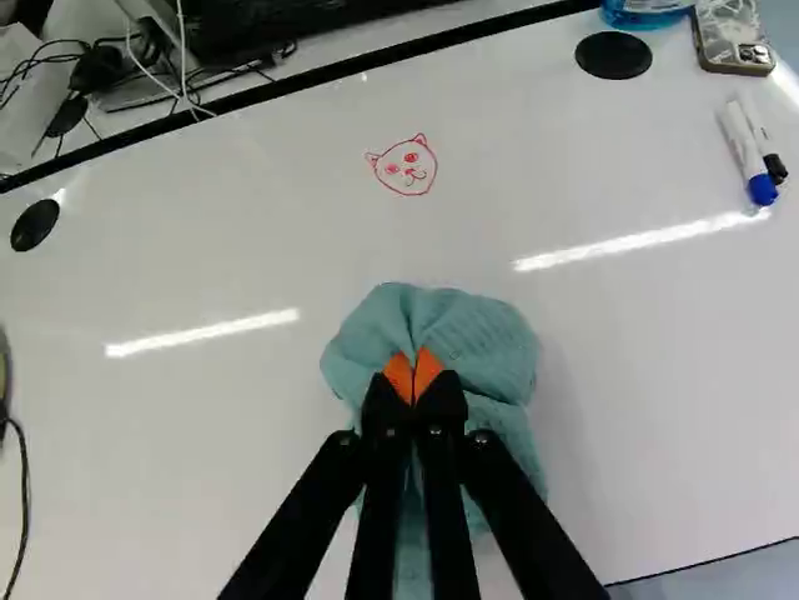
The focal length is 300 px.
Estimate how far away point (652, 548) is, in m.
0.21
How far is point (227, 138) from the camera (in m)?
0.41
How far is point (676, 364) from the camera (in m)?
0.25
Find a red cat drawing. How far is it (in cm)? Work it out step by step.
Location: (405, 164)
Opposite edges: (378, 180), (435, 158)
Size in pixels = sqrt((435 - 378)**2 + (180 - 158)**2) = 61 px
True size ~ 7.2 cm
Depth = focal length * true size / size in pixels = 300 * 7.2 / 61 = 35.4 cm
